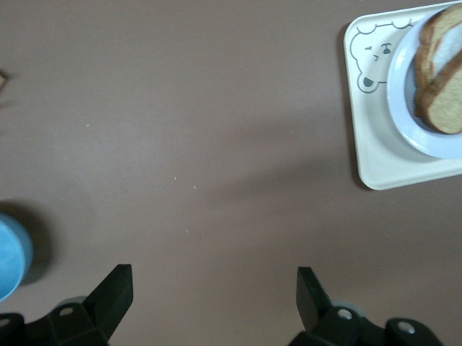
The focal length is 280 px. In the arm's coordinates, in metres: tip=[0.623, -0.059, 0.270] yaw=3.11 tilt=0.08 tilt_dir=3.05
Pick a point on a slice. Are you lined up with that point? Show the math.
Slice: at (440, 104)
Going straight down, the gripper lands at: (212, 199)
Offset right in the picture ≈ 0.331 m
Offset up in the picture ≈ 0.138 m
Picture right, in the arm's axes = (cos(yaw), sin(yaw)) = (cos(3.11), sin(3.11)) = (-1.000, 0.032)
Picture up, in the arm's axes = (-sin(yaw), cos(yaw)) = (-0.032, -1.000)
Move = offset right × picture right + offset up × picture up = 0.331 × (-1.000, 0.032) + 0.138 × (-0.032, -1.000) = (-0.335, -0.127) m
Target = tip + move = (0.623, -0.059) + (-0.335, -0.127) = (0.288, -0.186) m
Length of the move = √((-0.335)² + (-0.127)²) = 0.358 m
Lined up (within 0.02 m)? 0.358 ≥ 0.02, so no
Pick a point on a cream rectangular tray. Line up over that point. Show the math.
Cream rectangular tray: at (390, 163)
Going straight down, the gripper lands at: (212, 199)
Offset right in the picture ≈ 0.292 m
Offset up in the picture ≈ 0.051 m
Picture right, in the arm's axes = (cos(yaw), sin(yaw)) = (cos(3.11), sin(3.11)) = (-1.000, 0.032)
Picture up, in the arm's axes = (-sin(yaw), cos(yaw)) = (-0.032, -1.000)
Move = offset right × picture right + offset up × picture up = 0.292 × (-1.000, 0.032) + 0.051 × (-0.032, -1.000) = (-0.294, -0.042) m
Target = tip + move = (0.623, -0.059) + (-0.294, -0.042) = (0.329, -0.101) m
Length of the move = √((-0.294)² + (-0.042)²) = 0.297 m
Lined up before moving (within 0.02 m)? 0.297 ≥ 0.02, so no
